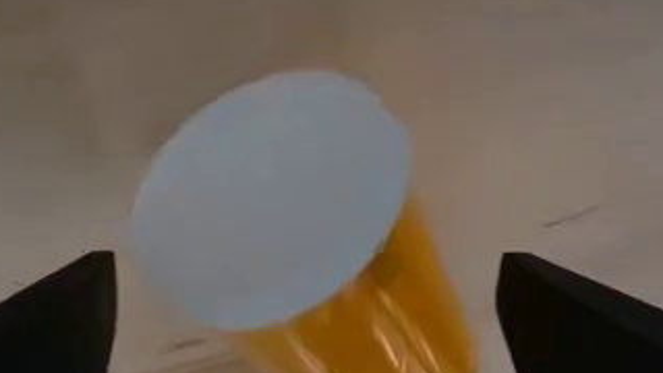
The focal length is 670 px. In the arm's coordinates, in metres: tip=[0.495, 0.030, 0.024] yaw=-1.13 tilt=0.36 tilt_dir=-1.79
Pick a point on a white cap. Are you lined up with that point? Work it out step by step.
White cap: at (272, 195)
Spot straight below the gripper: (317, 285)
Offset right in the image: about -0.008 m
Offset up in the image: about 0.018 m
Image right, in the arm's axes = (cos(yaw), sin(yaw)) = (cos(-1.13), sin(-1.13)) = (0.427, -0.904)
Image up, in the arm's axes = (-sin(yaw), cos(yaw)) = (0.904, 0.427)
Move = offset right * image right + offset up * image up = -0.008 * (0.427, -0.904) + 0.018 * (0.904, 0.427) = (0.013, 0.015) m
New position = tip + move = (0.495, 0.030) + (0.013, 0.015) = (0.508, 0.045) m
Distance to move = sqrt(0.013^2 + 0.015^2) = 0.01985 m
Lined up (within 0.02 m)? 0.01985 < 0.02, so yes
